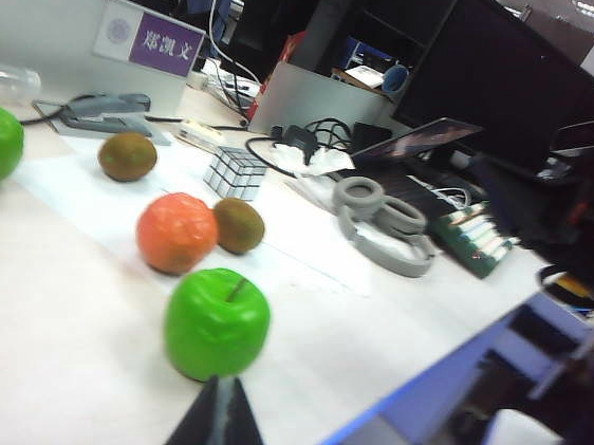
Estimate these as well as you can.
For the green apple at <216, 323>, the width is 74 mm.
For the power strip versus the green apple at <216, 323>, closer to the camera is the green apple.
